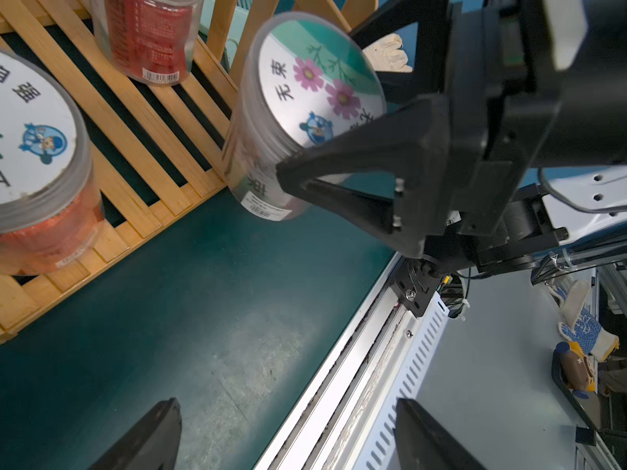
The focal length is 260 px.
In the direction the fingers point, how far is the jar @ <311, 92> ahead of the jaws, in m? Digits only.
0.093
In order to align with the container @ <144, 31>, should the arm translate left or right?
left
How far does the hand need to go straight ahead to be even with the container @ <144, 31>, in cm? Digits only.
18.9
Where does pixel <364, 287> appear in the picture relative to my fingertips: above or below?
above
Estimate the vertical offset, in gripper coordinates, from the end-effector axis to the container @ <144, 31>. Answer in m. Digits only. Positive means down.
-0.140
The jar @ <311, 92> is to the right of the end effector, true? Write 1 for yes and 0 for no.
1
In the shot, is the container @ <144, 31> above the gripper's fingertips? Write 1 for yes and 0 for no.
1
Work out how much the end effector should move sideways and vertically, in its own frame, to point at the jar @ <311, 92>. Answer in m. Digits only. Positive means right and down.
(0.013, -0.097)
